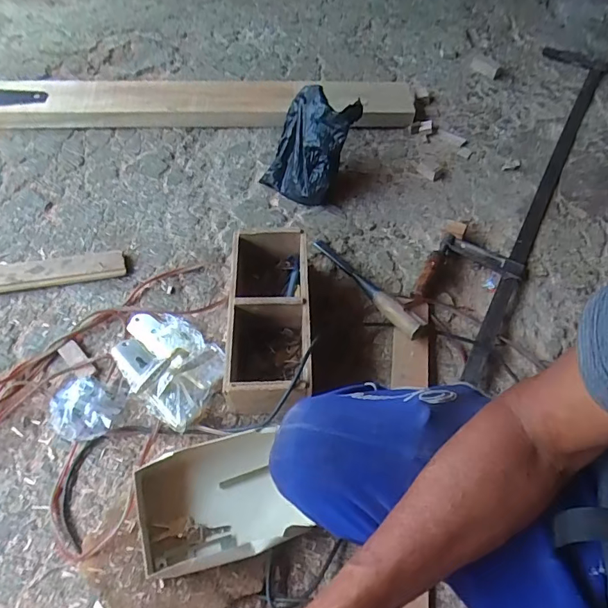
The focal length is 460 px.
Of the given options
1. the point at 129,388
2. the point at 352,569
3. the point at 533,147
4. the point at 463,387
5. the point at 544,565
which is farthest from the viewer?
the point at 533,147

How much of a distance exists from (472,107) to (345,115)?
49.5 cm

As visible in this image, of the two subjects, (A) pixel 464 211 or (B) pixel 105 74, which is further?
(B) pixel 105 74

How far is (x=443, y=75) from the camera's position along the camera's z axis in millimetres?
1253

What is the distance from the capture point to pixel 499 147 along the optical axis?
1.098 m

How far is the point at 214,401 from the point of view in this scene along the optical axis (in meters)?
0.732

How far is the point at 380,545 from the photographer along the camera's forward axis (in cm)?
34.5

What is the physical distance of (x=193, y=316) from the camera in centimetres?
80.8

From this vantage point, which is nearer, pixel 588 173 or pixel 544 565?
pixel 544 565

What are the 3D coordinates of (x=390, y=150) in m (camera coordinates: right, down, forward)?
(0.202, -0.359, 1.074)

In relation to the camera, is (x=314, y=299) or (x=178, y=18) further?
(x=178, y=18)

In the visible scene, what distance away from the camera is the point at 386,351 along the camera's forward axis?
797mm

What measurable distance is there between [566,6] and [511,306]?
1263 millimetres

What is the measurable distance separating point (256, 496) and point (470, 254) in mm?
601

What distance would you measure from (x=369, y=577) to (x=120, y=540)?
409 mm

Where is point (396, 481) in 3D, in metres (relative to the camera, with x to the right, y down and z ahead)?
(0.083, 0.159, 0.412)

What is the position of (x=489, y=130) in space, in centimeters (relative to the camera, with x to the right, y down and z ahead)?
(46.2, -43.2, 114.3)

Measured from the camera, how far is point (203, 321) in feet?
2.656

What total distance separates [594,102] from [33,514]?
1497 mm

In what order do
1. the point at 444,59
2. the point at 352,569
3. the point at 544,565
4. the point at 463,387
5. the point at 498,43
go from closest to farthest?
the point at 352,569, the point at 544,565, the point at 463,387, the point at 444,59, the point at 498,43

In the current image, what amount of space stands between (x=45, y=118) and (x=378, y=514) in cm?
108.0

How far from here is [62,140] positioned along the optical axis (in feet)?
3.343

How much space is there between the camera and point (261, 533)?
0.642m
